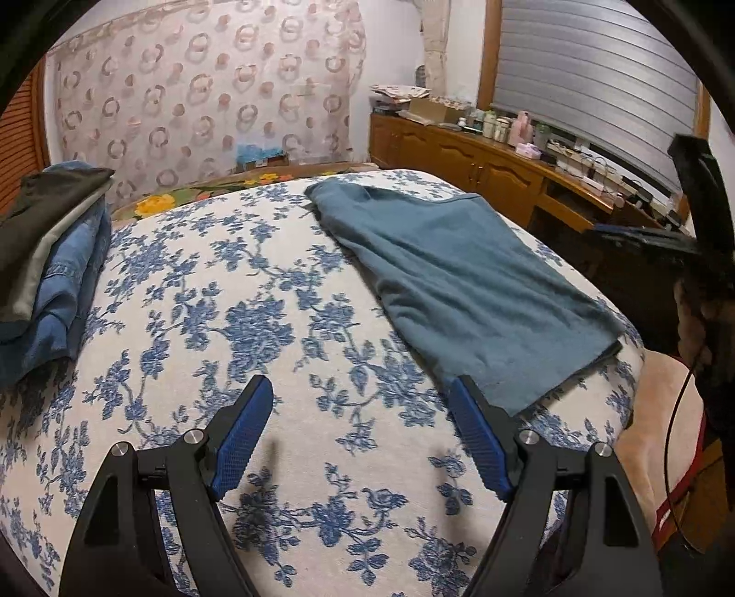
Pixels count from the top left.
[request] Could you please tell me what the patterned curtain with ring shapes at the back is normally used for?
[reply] Blocking light and giving privacy
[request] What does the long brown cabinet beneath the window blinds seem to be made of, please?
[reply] It seems to be made of wood.
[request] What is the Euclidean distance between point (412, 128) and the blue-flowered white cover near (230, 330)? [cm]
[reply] 184.5
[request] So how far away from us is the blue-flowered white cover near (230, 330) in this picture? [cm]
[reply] 17.4
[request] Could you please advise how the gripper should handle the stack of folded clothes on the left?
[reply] Support the stack from underneath and keep it level so the clothes stay folded.
